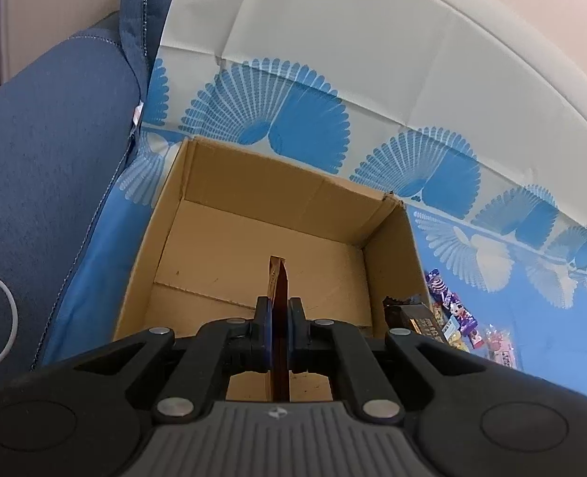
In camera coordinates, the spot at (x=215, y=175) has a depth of 41.1 cm.
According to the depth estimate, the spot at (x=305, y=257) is 45.4 cm from the camera.
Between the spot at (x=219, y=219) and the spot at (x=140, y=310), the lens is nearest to the spot at (x=140, y=310).
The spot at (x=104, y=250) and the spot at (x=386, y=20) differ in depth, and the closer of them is the spot at (x=104, y=250).
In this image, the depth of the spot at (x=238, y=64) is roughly 52.2 cm.
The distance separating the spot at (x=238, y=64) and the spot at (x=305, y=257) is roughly 33.5 cm.
